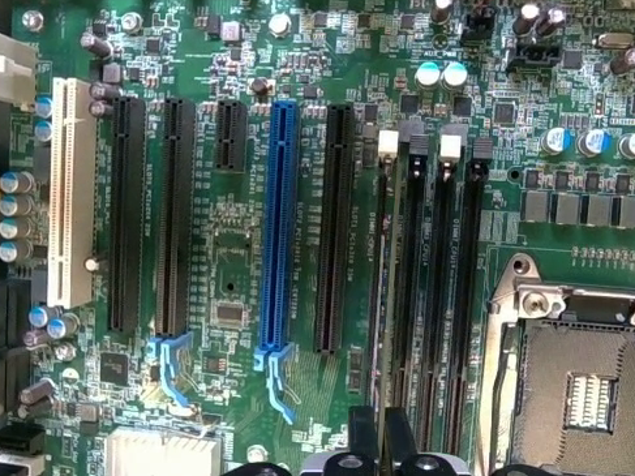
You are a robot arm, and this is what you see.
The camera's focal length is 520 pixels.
the depth at the spot at (620, 356) (centimeters)?
Approximately 17.8 cm

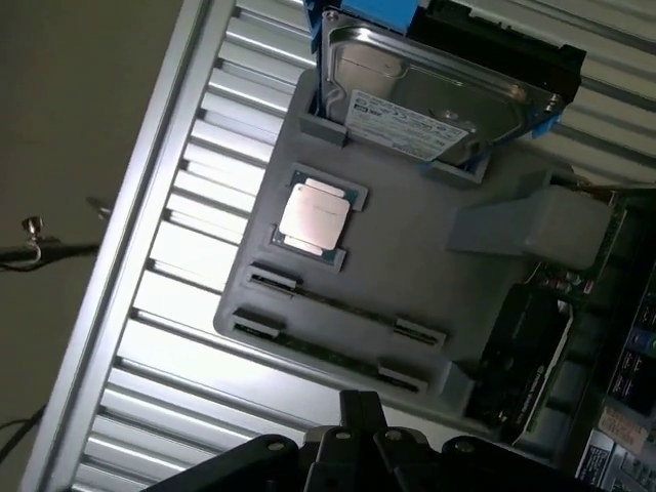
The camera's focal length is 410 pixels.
the depth at the spot at (163, 275) (centimeters)?
Approximately 30.8 cm

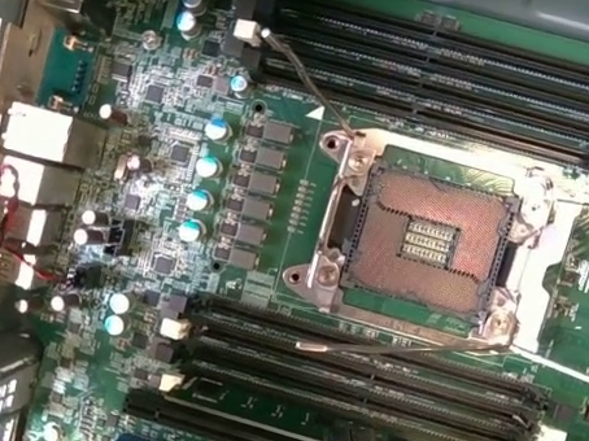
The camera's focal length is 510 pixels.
the depth at the spot at (362, 413) (centimeters)?
Approximately 20.4 cm

